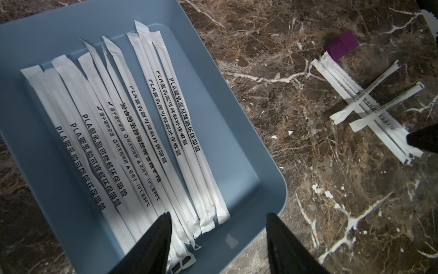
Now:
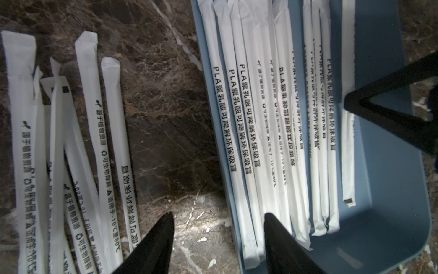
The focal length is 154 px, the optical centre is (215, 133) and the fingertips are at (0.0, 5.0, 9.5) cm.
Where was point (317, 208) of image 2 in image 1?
[200, 206]
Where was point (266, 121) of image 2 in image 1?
[121, 153]
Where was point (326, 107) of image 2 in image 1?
[180, 118]
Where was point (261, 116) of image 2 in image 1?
[115, 151]
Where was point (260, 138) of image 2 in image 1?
[121, 170]
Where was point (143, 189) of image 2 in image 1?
[14, 265]
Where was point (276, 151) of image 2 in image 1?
[139, 175]
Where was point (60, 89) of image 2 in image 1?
out of view
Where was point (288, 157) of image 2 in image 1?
[153, 176]
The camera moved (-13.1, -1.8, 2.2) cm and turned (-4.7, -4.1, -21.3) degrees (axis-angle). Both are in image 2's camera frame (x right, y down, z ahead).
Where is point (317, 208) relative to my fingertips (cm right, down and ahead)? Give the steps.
Match in image 1: (200, 206)
Lens distortion: small
Without the rotation = (200, 206) rotated by (4.7, 4.1, 21.3) degrees = (189, 183)
Disparity in x = 189 − 317 = -128 px
Pixels from centre = 189 − 215 = -26 px
Depth = (focal length × move right − pixels from centre × move ahead) ÷ disparity = (154 × (-13.1) − (-26) × 2.2) ÷ (-128) = (-2017.4 − (-57.2)) ÷ (-128) = -1960.2 ÷ (-128) = 15.3 cm
Right of the camera ≈ 10.2 cm
Down from the camera ≈ 7.1 cm
From the fingertips = (right, down, depth) − fingertips = (10.2, 7.1, 15.3) − (0.0, 5.0, 9.5) = (10.2, 2.1, 5.8) cm
Between the fingers? no
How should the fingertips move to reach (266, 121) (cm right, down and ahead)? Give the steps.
Match in image 1: (121, 153)
Lens distortion: small
Without the rotation = (121, 153) rotated by (4.7, 4.1, 21.3) degrees = (137, 108)
Disparity in x = 137 − 266 = -129 px
Pixels from centre = 137 − 215 = -78 px
Depth = (focal length × move right − pixels from centre × move ahead) ÷ disparity = (154 × (-13.1) − (-78) × 2.2) ÷ (-129) = (-2017.4 − (-171.6)) ÷ (-129) = -1845.8 ÷ (-129) = 14.3 cm
Right of the camera = (x − centre x) × depth ÷ focal length = (266 − 215) × 14.3 ÷ 154 = 4.7 cm
Down from the camera = (y − centre y) × depth ÷ focal length = (121 − 133) × 14.3 ÷ 154 = -1.1 cm
From the fingertips = (right, down, depth) − fingertips = (4.7, -1.1, 14.3) − (0.0, 5.0, 9.5) = (4.7, -6.1, 4.8) cm
Between the fingers? no
